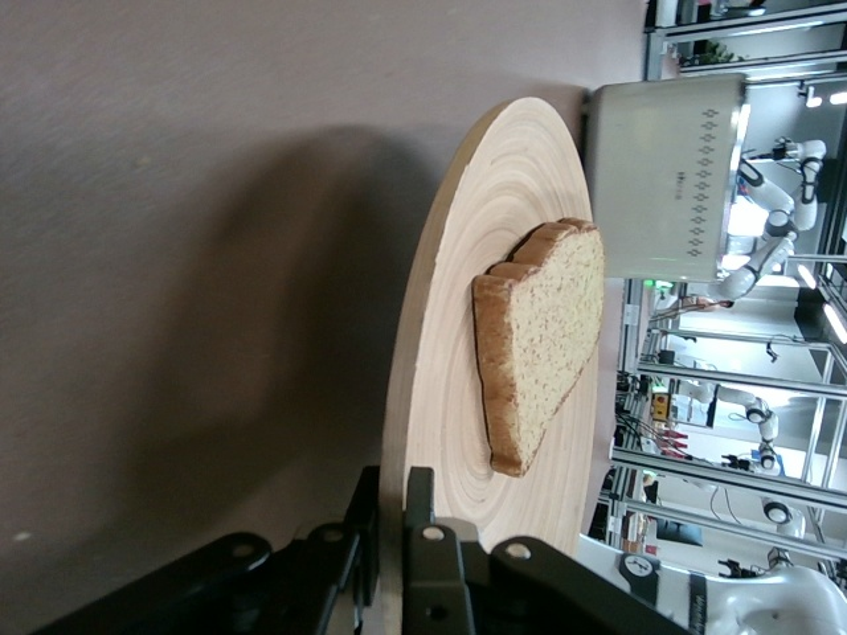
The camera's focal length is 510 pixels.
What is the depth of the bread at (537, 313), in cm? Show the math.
True span ≈ 12.6 cm
Opposite edges: (537, 226), (537, 451)
Apparent span = 451 - 226 = 225 px
Distance from the camera = focal length * true span / apparent span = 510 * 12.6 / 225 = 28.6 cm
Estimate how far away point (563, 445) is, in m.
0.351
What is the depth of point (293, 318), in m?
0.200
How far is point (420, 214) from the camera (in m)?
0.287
